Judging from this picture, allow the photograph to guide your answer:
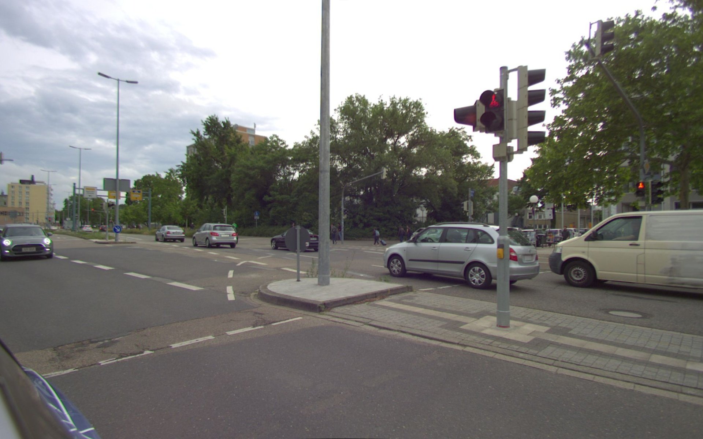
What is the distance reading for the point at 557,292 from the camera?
28.2 ft

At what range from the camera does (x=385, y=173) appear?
1119 inches

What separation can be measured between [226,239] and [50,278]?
12.0m

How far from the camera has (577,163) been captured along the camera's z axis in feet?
63.2

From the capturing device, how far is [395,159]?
37687 mm

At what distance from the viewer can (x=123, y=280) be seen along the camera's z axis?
982cm

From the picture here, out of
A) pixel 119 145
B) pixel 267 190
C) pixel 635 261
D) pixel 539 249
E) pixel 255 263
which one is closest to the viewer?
pixel 539 249

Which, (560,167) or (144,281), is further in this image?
(560,167)

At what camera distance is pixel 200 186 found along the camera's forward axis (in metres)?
63.0

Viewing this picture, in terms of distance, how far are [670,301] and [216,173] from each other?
5455cm

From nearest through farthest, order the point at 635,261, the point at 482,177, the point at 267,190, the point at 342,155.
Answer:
the point at 635,261
the point at 342,155
the point at 267,190
the point at 482,177

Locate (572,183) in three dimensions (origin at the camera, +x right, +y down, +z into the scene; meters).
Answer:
(11.48, -1.70, 18.54)

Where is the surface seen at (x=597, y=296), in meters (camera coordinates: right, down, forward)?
(5.66, 1.71, 8.25)

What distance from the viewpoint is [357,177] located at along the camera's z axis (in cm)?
3836

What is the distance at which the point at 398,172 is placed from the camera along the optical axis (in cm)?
3534

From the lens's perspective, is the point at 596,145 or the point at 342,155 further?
the point at 342,155

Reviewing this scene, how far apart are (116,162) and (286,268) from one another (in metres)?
22.5

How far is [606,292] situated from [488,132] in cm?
625

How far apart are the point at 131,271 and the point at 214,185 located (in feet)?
148

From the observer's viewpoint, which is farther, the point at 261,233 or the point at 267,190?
the point at 267,190

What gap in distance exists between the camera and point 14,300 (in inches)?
288

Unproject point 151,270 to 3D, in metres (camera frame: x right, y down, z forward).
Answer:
(-6.24, 1.64, 11.71)

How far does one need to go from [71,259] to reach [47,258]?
1.93 metres
